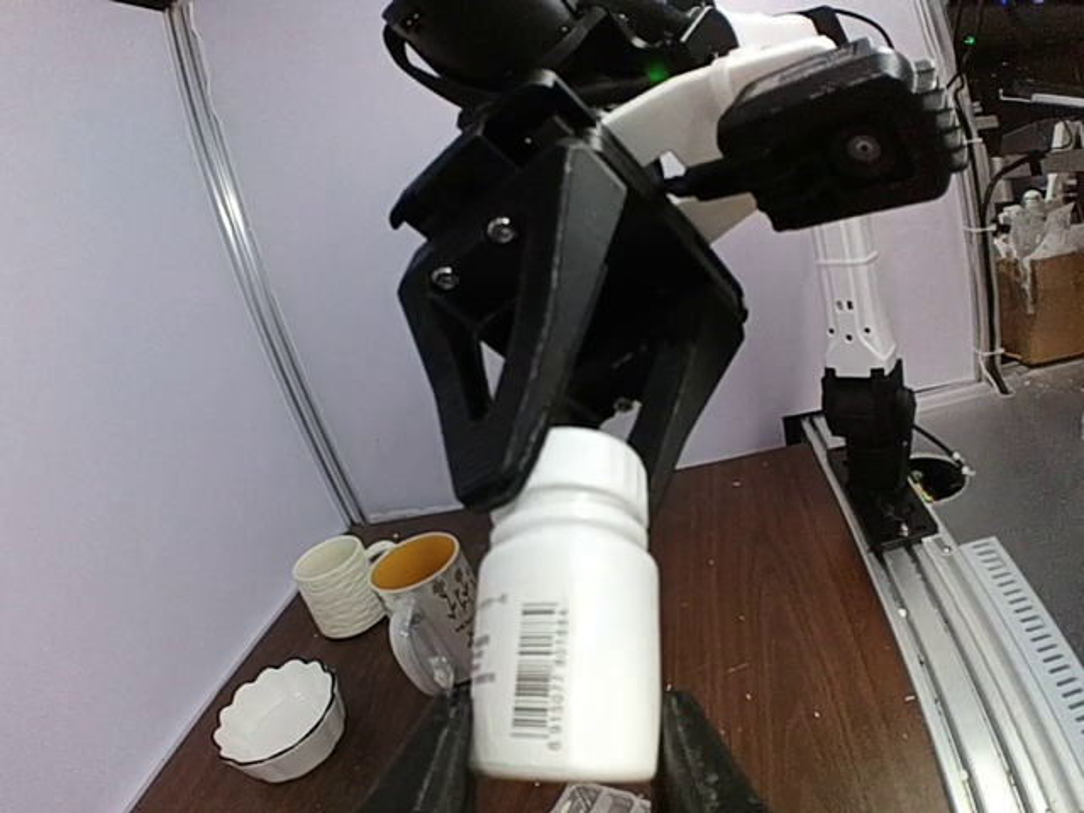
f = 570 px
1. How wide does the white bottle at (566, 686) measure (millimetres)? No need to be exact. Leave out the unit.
30
